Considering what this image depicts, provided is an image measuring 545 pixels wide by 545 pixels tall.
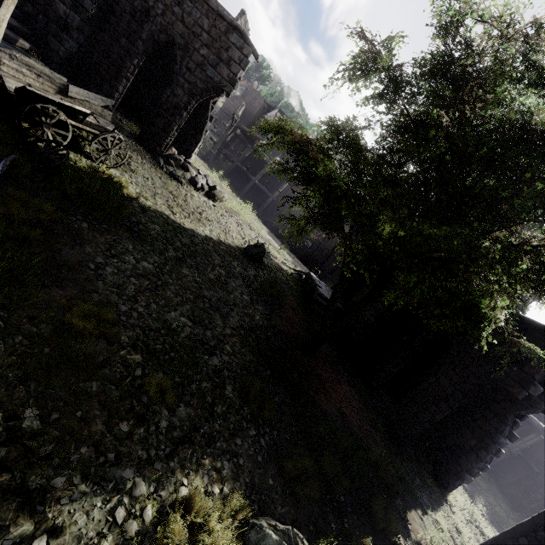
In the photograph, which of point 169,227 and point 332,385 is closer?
point 169,227

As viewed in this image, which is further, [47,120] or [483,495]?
[483,495]

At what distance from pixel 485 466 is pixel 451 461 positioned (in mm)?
1196

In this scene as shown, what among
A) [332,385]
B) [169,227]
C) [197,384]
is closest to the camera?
[197,384]

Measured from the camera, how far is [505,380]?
9.15m

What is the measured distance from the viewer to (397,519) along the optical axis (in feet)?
22.0

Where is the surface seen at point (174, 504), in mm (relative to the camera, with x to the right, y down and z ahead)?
(-1297, 3087, 3625)

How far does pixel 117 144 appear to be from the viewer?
355 inches

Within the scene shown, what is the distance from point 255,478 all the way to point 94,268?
5.19 metres

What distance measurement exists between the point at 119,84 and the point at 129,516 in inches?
623

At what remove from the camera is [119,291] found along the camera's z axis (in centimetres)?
582

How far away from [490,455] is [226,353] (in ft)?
39.1

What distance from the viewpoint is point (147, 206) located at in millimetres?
9422

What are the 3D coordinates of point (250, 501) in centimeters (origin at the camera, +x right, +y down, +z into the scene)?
(-35, 375, 445)

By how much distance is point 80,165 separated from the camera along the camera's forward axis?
319 inches

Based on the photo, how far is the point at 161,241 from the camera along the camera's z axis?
8516 mm

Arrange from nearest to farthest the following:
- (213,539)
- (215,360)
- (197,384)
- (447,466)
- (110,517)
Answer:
(110,517) < (213,539) < (197,384) < (215,360) < (447,466)

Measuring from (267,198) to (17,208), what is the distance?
74.8ft

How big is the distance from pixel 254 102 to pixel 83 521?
222ft

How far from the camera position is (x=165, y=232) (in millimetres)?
9008

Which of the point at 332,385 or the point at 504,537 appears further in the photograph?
the point at 332,385

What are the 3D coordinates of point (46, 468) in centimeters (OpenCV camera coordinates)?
(-247, 214, 297)

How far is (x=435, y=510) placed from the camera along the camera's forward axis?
8.99 m
